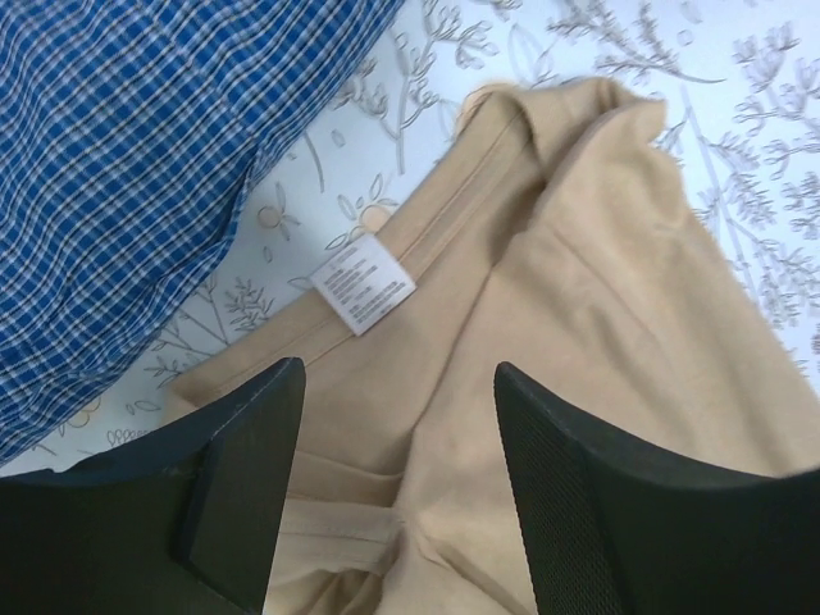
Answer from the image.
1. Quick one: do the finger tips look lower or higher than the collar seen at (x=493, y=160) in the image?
lower
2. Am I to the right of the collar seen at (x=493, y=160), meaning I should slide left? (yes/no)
no
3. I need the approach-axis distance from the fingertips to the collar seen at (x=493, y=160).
0.101 metres
